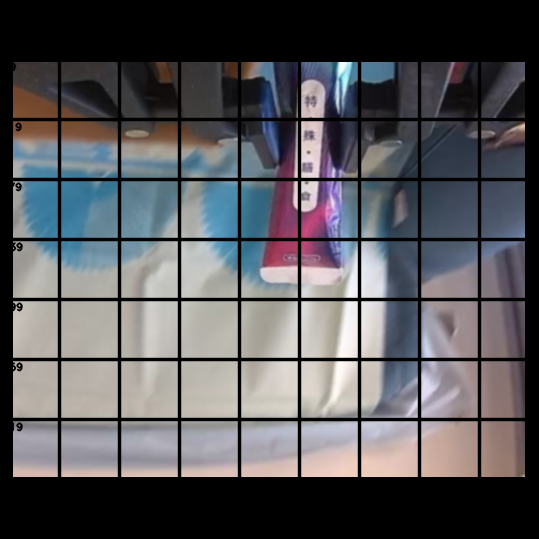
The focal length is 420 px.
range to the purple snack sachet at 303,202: 144 millimeters.
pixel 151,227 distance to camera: 599 millimeters.
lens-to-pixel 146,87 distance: 83 millimeters.
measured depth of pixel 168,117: 91 millimeters.
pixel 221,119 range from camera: 88 millimeters.
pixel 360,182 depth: 628 millimeters.
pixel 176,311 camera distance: 620 millimeters.
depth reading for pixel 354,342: 672 millimeters.
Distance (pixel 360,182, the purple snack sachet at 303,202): 513 millimeters.
